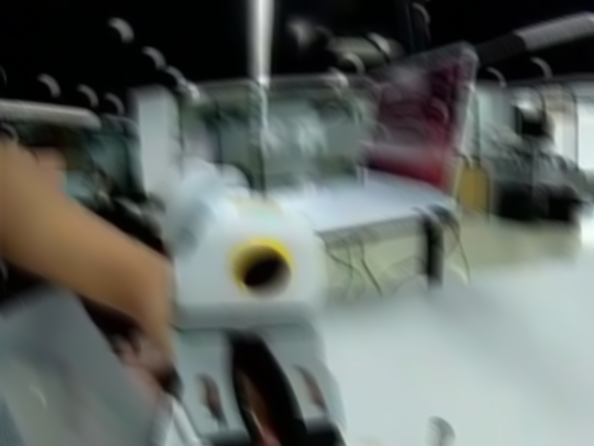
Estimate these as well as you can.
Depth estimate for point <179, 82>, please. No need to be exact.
That's 535 centimetres.

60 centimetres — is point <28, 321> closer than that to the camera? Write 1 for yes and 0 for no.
1

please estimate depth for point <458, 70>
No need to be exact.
51 centimetres, roughly.

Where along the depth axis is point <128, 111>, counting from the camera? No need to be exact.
Point <128, 111> sits about 542 centimetres away.

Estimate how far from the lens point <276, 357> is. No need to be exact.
It's roughly 18 centimetres from the lens.

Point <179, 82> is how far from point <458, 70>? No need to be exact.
The distance is about 556 centimetres.

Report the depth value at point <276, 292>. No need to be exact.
Close to 18 centimetres.

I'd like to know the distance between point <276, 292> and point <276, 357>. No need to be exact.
That's roughly 3 centimetres.

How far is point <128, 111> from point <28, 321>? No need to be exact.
I'd say 597 centimetres.

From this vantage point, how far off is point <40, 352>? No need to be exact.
25 centimetres.

